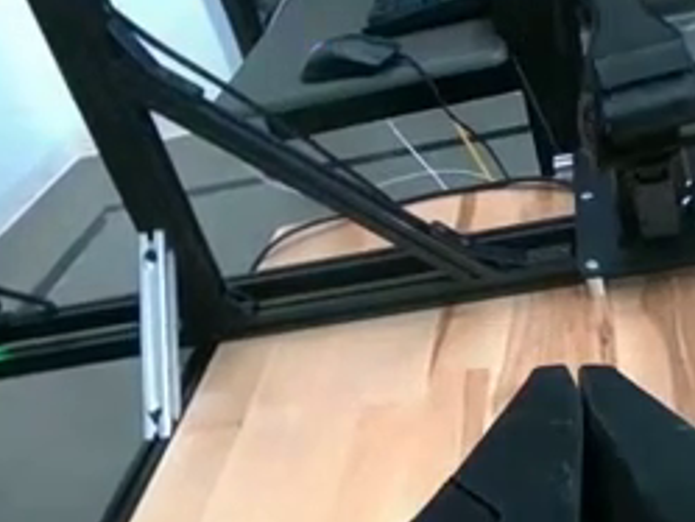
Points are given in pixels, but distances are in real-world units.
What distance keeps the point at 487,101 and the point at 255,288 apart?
0.46 metres

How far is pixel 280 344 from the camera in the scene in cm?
71.9

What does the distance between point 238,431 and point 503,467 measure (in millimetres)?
581

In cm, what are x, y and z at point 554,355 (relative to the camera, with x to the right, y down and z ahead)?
(13.9, 6.4, 59.5)

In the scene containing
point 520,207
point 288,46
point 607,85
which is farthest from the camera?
point 288,46

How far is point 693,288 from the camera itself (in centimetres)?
60.6

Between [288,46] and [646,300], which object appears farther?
[288,46]

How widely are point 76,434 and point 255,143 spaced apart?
1767 millimetres

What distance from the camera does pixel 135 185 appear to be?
2.250 feet

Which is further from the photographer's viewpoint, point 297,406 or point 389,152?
point 389,152

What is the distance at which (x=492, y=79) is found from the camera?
1.00 meters

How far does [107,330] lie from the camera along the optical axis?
0.80 meters

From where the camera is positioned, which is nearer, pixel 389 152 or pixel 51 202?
pixel 389 152

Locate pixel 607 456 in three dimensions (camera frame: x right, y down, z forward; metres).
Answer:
(0.024, 0.018, 0.081)

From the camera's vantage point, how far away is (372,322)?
2.309ft

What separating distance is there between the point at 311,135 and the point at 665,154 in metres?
0.49

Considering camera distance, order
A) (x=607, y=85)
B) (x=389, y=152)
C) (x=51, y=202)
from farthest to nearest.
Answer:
(x=51, y=202), (x=389, y=152), (x=607, y=85)

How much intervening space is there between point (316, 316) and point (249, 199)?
218.2 cm

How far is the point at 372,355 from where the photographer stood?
0.67 metres

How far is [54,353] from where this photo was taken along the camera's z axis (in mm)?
797

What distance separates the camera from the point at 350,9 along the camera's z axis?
4.058 feet

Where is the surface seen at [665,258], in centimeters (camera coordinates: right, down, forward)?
(22.8, -0.2, 62.2)

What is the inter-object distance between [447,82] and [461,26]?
0.11 metres
